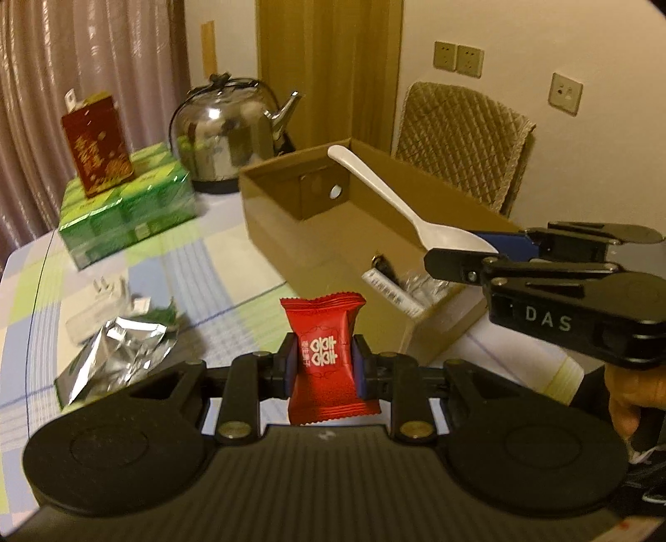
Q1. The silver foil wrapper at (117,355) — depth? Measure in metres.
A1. I'd estimate 0.273 m.

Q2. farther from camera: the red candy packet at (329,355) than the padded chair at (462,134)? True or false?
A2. false

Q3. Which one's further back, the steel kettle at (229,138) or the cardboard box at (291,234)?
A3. The steel kettle is more distant.

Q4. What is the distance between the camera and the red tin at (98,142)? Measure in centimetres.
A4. Around 39.3 cm.

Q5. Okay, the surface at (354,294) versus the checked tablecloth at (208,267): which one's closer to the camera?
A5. The surface at (354,294), it seems.

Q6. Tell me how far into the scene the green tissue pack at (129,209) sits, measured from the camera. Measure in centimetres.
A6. It's roughly 45.2 cm from the lens.

